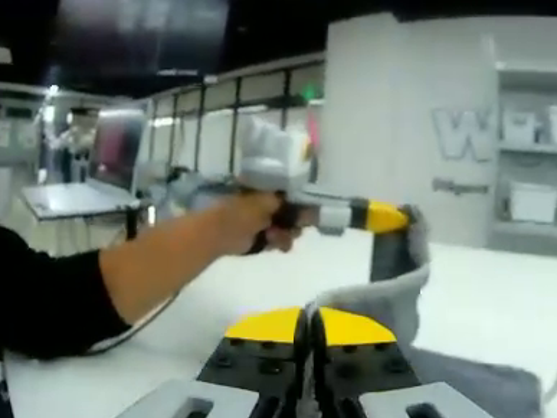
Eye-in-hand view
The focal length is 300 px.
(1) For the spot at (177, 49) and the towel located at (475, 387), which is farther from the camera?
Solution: spot at (177, 49)
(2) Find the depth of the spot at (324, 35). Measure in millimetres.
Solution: 3265
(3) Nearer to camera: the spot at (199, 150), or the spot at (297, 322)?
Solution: spot at (297, 322)
